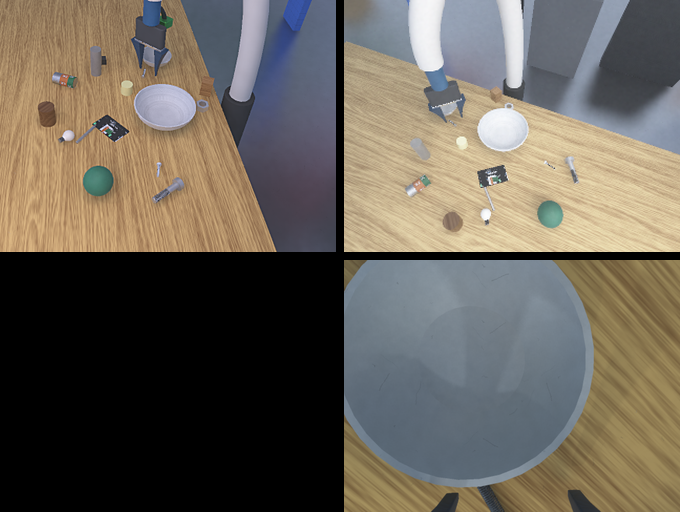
camera range to the bolt at pixel [493, 502]:
0.134 metres.
viewer distance to the surface at [532, 489]:
0.141 metres.
3D dist the bolt at pixel [493, 502] to the bowl at pixel [462, 363]:
0.067 metres.
the surface at [547, 485] z distance from camera:
0.141 metres.
Distance (the surface at [547, 485], the surface at [532, 489]):
0.007 metres.
the surface at [519, 360] / the surface at [650, 508] distance:
0.102 metres.
